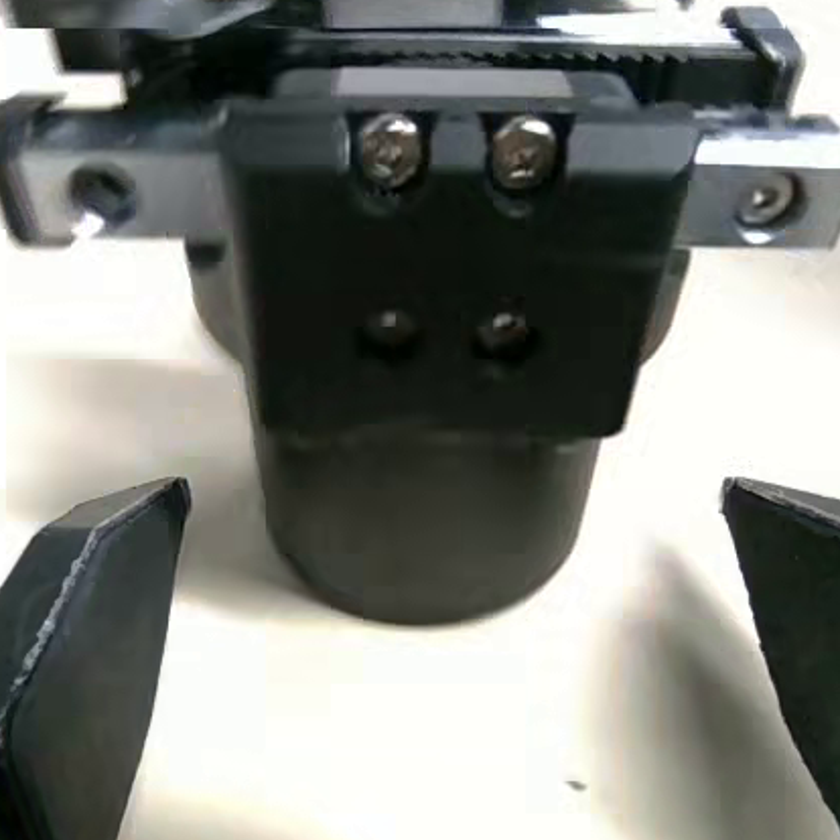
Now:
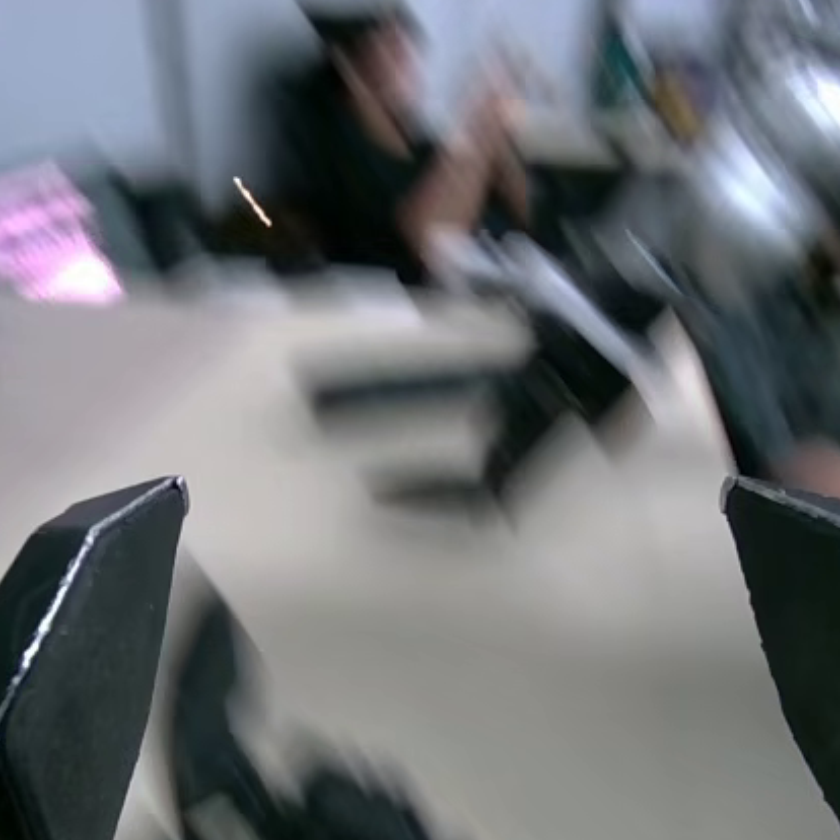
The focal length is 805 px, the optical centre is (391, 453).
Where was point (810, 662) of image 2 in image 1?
on the gripper
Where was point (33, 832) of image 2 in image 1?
on the gripper
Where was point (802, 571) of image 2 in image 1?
on the gripper
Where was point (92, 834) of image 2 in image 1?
on the gripper
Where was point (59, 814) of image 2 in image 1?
on the gripper
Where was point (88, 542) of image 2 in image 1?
on the gripper
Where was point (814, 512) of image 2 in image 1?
on the gripper
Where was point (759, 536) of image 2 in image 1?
on the gripper
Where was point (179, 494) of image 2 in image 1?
on the gripper
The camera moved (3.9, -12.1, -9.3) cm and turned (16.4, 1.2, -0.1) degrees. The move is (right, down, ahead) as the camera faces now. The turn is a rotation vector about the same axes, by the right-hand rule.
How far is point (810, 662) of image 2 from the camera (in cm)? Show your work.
Same point in image 1: it moves with the camera, so can't triangulate
Estimated depth ≈ 8.3 cm
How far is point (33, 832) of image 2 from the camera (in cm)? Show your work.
Same point in image 1: it moves with the camera, so can't triangulate
Estimated depth ≈ 6.3 cm
